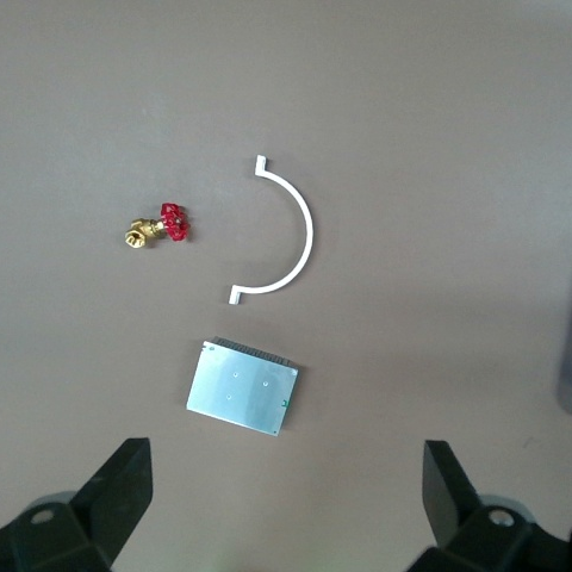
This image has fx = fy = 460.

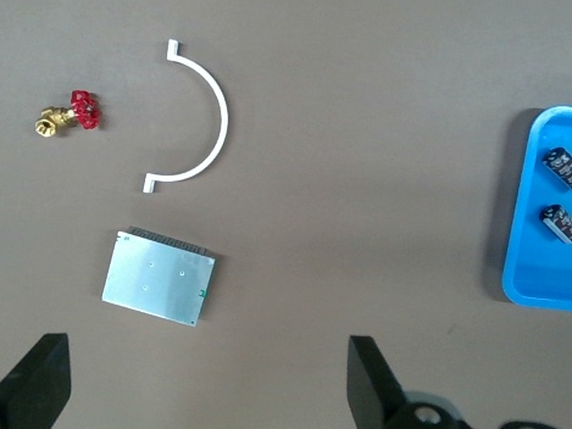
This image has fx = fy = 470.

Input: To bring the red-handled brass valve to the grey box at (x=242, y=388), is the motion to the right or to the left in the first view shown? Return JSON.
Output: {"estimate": "right"}
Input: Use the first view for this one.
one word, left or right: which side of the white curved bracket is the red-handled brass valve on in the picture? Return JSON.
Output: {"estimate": "left"}
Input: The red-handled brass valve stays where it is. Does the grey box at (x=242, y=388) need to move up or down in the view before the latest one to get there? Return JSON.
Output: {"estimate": "up"}
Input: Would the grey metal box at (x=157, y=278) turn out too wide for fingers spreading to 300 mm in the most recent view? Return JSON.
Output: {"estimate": false}
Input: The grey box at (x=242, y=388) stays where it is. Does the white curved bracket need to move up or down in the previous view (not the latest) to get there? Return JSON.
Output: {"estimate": "down"}
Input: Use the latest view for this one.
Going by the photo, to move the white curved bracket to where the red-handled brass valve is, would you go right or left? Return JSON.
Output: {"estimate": "left"}
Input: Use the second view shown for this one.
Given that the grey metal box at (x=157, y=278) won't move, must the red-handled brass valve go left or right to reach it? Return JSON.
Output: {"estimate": "right"}
